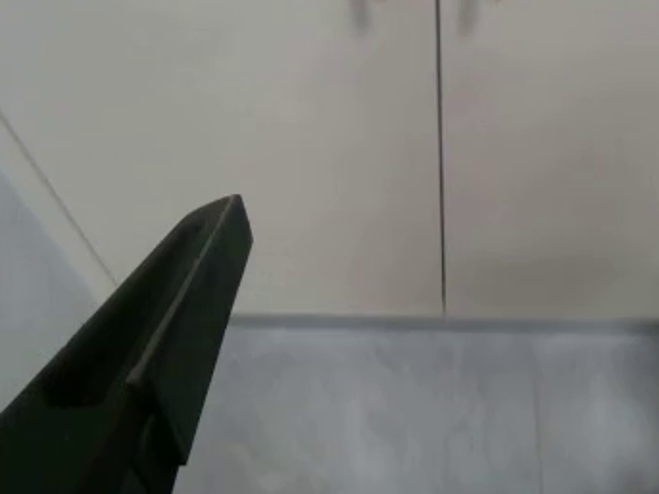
[request] Need depth of the cabinet doors located at (440,79) from the camera.
[reply] roughly 19.7 inches
[request] what depth is the surface at (83,233) at
[reply] roughly 27.0 inches
[request] So how far away from us is the surface at (135,33) in this picture?
[reply] roughly 19.7 inches
[request] Depth estimate for the surface at (266,202), please.
[reply] roughly 24.7 inches
[request] What's the spatial distance between the surface at (135,33) and the cabinet doors located at (440,79)?
[reply] roughly 9.2 inches
[request] Along the viewing direction, how far away is the surface at (214,493)?
[reply] roughly 29.2 inches
